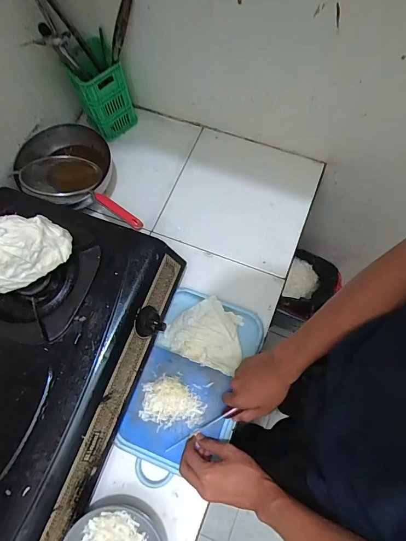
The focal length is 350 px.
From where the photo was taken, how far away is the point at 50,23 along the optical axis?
0.60 m

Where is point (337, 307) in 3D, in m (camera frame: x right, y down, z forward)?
(0.179, 0.049, 0.459)

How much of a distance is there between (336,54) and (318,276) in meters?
0.71

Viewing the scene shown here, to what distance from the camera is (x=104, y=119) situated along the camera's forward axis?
0.74 metres

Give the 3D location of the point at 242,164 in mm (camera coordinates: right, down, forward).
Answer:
(95, -254, 827)

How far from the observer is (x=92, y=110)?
0.72m

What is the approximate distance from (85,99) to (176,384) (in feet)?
1.91

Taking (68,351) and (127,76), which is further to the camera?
(127,76)

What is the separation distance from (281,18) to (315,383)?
0.55 meters

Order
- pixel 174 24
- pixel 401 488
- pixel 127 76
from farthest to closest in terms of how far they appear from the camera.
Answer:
pixel 127 76, pixel 174 24, pixel 401 488

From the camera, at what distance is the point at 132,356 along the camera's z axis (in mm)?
586

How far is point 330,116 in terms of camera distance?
0.70 m

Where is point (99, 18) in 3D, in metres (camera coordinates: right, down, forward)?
(-0.192, -0.466, 0.639)

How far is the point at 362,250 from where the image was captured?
1.02m

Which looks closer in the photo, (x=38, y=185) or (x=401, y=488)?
(x=401, y=488)

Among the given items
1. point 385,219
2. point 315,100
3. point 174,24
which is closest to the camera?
point 174,24

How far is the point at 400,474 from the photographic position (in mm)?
299

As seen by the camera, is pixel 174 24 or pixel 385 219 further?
pixel 385 219

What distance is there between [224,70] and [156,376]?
0.60m

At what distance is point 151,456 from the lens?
584 mm

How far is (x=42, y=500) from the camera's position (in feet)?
1.61

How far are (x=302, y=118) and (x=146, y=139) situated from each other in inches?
13.39

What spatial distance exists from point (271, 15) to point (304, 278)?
0.78 meters
